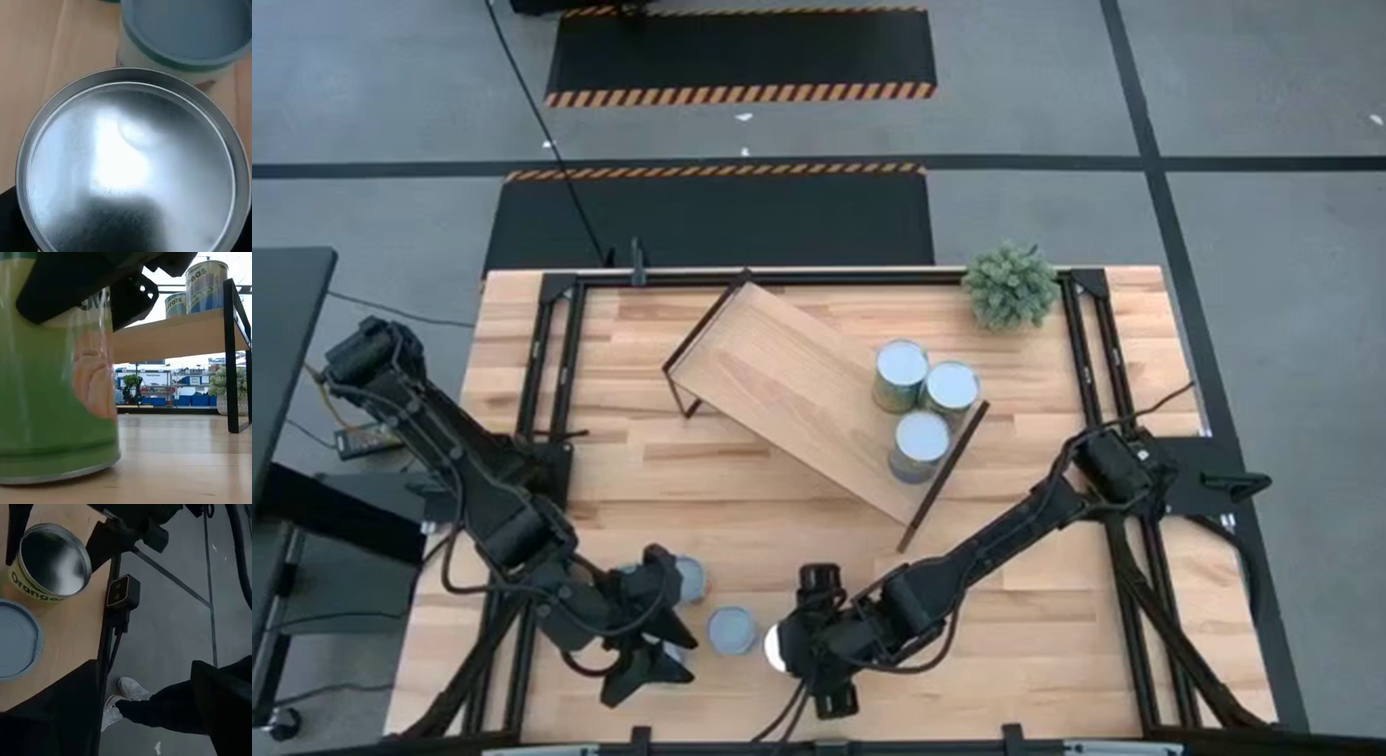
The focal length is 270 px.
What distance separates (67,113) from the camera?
3.25 inches

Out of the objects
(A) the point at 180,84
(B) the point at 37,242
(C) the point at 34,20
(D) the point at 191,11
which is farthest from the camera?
(C) the point at 34,20

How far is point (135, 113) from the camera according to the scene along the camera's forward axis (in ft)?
0.28

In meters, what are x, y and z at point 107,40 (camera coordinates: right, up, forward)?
(-0.015, 0.066, 0.206)

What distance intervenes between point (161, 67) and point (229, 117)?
0.10 metres

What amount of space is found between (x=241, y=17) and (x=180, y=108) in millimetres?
68

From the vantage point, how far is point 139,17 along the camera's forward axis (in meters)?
0.12

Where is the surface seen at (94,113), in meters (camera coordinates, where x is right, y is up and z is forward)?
(-0.010, 0.004, 0.083)

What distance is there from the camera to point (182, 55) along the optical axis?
0.12 m

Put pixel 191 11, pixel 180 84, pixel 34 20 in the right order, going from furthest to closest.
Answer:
pixel 34 20
pixel 191 11
pixel 180 84

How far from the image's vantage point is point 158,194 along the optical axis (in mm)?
76

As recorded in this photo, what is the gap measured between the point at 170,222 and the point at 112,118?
3.5 centimetres

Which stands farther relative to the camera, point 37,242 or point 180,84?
point 180,84

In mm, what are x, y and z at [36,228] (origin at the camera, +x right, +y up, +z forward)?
(-24, -28, 69)

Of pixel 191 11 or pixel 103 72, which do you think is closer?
pixel 103 72

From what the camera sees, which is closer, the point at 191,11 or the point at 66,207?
the point at 66,207

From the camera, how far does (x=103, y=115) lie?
83 millimetres

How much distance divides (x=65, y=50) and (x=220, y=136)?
151 millimetres

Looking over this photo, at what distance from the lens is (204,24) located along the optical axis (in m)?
0.12

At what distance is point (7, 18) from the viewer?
0.21 meters

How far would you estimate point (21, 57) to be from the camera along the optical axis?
19.5 centimetres

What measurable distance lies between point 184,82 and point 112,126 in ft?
0.09
